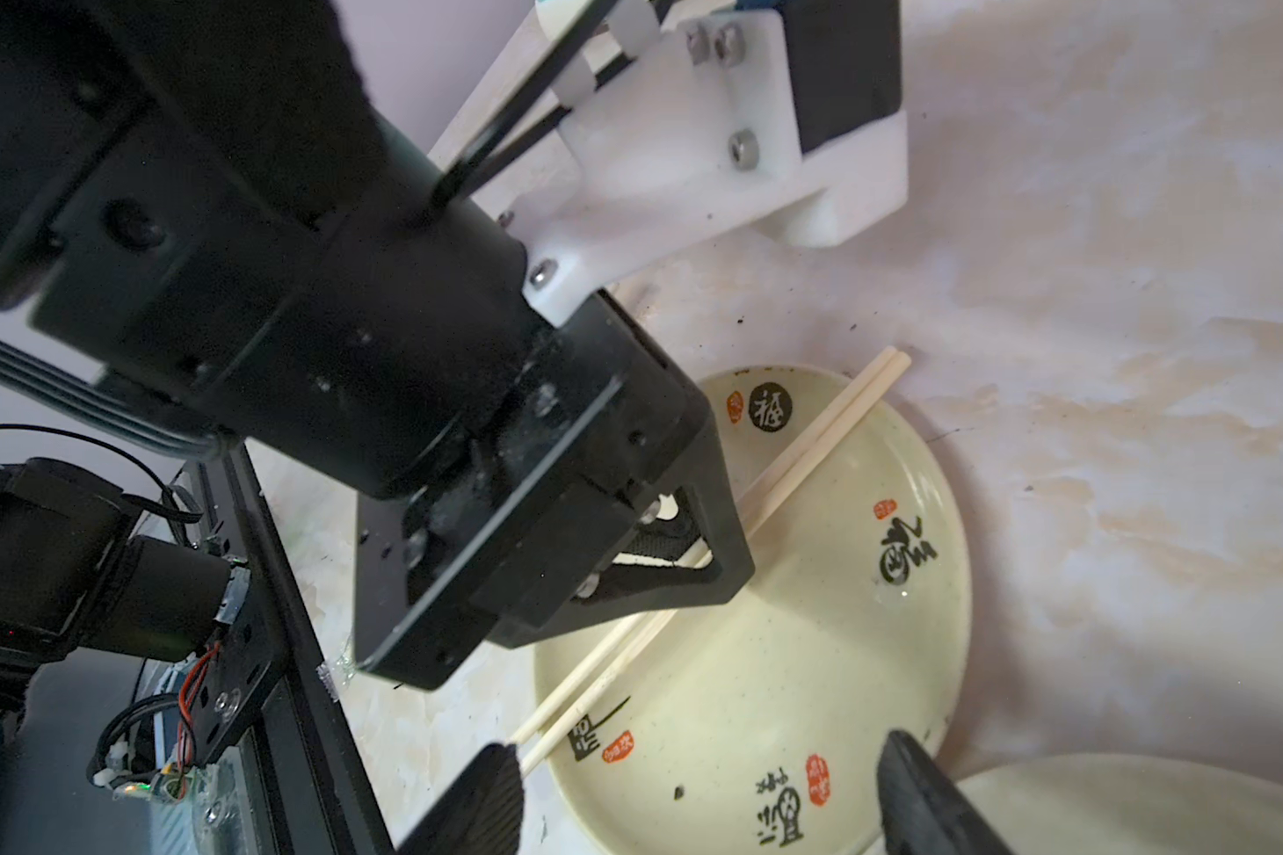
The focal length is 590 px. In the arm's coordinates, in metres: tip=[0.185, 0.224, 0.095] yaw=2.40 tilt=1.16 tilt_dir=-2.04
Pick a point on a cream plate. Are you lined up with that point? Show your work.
Cream plate: at (713, 772)
Going straight down, the gripper lands at: (847, 812)
Gap right in the image ≈ -0.043 m
Gap up in the image ≈ 0.012 m
Image right, in the arm's axes = (cos(yaw), sin(yaw)) = (cos(2.40), sin(2.40)) = (-0.737, 0.675)
Image up, in the arm's axes = (-sin(yaw), cos(yaw)) = (-0.675, -0.737)
Move = gap right · image right + gap up · image up = -0.043 · (-0.737, 0.675) + 0.012 · (-0.675, -0.737) = (0.024, -0.038) m
New position = tip + move = (0.185, 0.224) + (0.024, -0.038) = (0.209, 0.186) m
Length of the move = √(0.024² + (-0.038)²) = 0.045 m
Lined up (within 0.02 m)? 0.045 ≥ 0.02, so no
